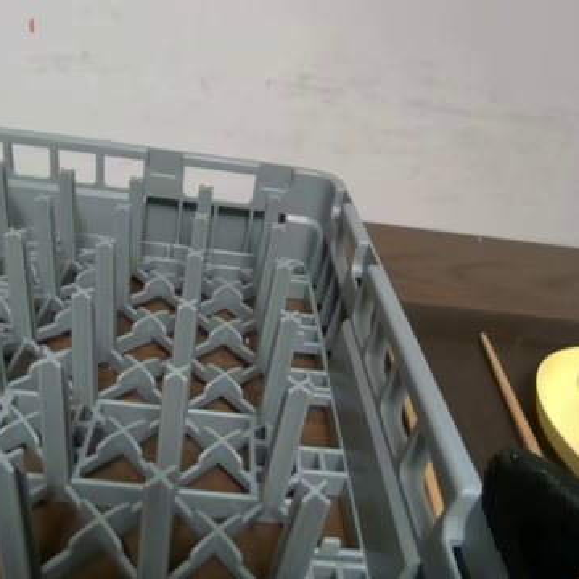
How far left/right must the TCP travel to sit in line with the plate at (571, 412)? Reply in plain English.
Roughly 0.238 m right for the plate at (571, 412).
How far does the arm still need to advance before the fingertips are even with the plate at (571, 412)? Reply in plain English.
About 0.217 m.
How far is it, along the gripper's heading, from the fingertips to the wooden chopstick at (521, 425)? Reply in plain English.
0.200 m along the approach axis.
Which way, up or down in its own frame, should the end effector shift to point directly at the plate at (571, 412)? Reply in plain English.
Go down.
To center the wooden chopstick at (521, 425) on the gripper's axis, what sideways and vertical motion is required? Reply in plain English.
Go 0.194 m right and 0.160 m down.
